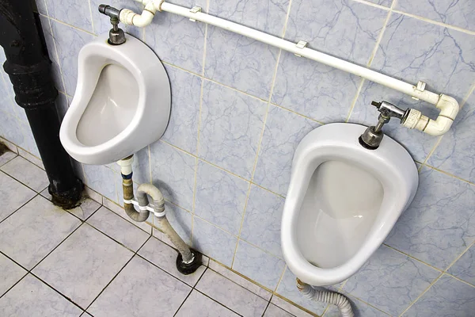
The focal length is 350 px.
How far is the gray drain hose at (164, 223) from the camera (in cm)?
156.2
